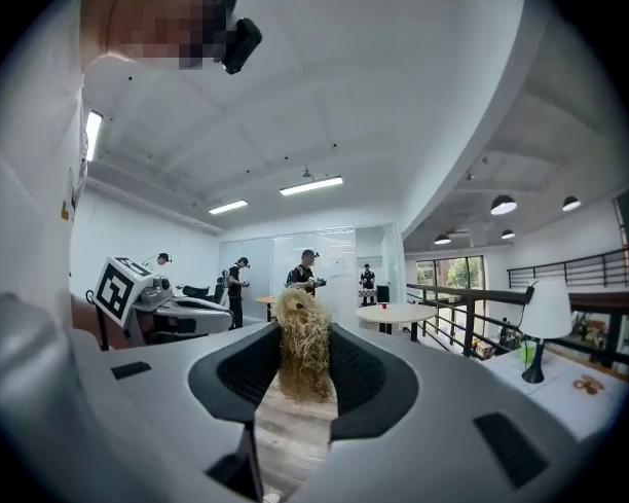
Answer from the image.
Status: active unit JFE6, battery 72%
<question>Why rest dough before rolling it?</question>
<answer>Resting relaxes the gluten, so the dough rolls out without springing back.</answer>
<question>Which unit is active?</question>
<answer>JFE6.</answer>
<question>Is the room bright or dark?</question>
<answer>Bright.</answer>
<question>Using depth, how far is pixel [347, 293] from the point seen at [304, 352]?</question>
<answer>3.51 m.</answer>
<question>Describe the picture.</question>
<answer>A gripper holds a bundle of straw-like fibres in a bright white room, with several people in dark clothes in the background and a railing and a white-shaded lamp on the right.</answer>
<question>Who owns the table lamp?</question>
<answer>Can't tell from the photo.</answer>
